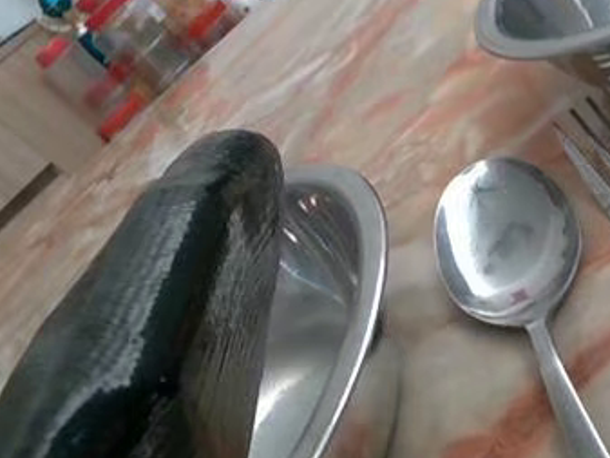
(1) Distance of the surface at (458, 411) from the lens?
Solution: 17.6 cm
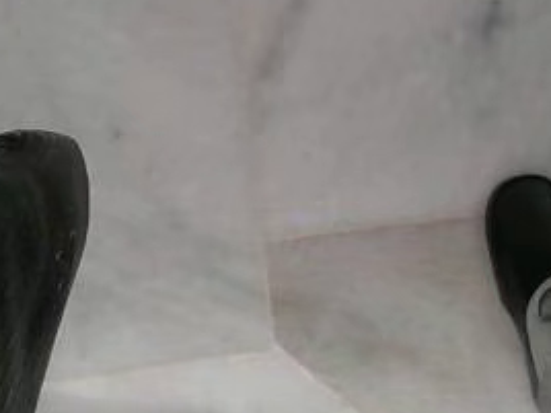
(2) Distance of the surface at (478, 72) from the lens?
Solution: 68.0 cm
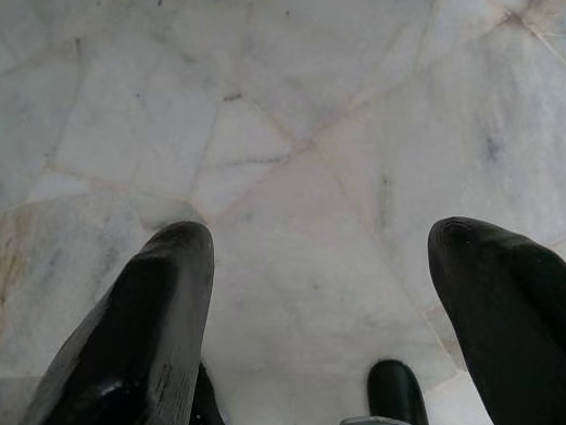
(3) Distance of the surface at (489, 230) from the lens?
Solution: 8.3 cm
